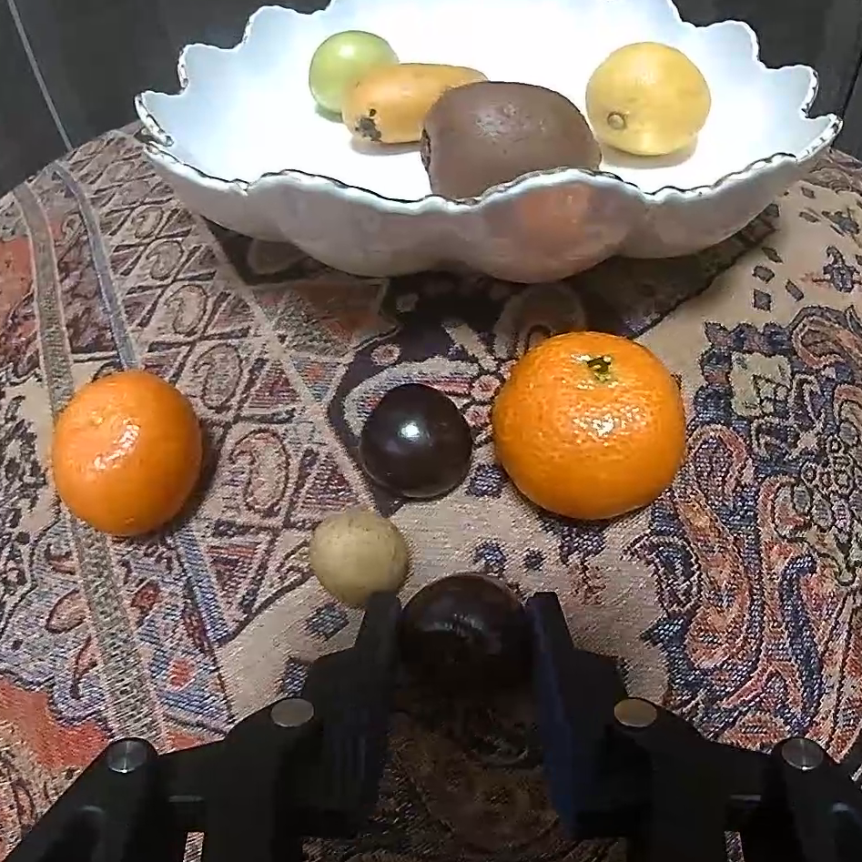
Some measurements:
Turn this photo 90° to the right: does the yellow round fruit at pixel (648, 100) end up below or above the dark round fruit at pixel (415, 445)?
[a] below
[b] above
a
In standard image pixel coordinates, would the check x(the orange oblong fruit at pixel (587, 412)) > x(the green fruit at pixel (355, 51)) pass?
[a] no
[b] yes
b
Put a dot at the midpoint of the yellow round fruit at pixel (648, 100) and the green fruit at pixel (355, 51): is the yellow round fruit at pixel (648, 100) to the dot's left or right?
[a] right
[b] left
a
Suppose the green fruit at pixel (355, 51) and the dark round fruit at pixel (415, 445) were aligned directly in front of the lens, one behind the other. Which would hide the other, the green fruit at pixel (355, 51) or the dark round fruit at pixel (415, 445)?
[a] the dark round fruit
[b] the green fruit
a
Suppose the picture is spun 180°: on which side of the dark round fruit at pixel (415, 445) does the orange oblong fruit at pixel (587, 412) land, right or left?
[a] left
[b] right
a
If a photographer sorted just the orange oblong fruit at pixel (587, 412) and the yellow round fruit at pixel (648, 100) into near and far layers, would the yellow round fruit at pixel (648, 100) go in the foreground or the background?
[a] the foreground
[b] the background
b
